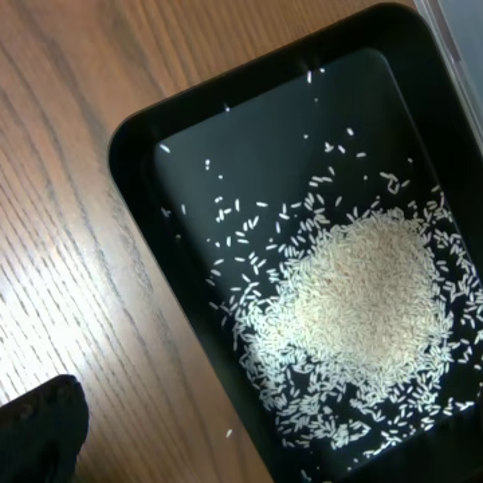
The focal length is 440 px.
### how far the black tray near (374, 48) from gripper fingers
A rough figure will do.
Roughly 23 cm

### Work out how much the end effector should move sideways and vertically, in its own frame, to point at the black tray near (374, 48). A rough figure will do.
Right by 6 cm, then up by 6 cm

